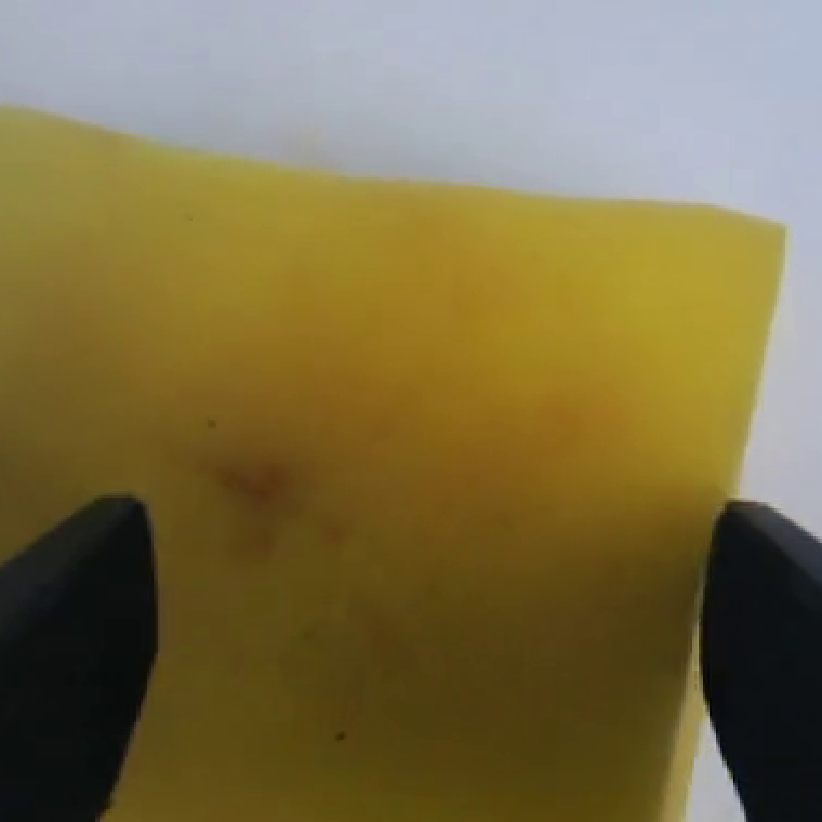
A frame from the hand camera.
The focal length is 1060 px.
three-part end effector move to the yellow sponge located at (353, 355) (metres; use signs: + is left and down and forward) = +0.009, -0.024, +0.025
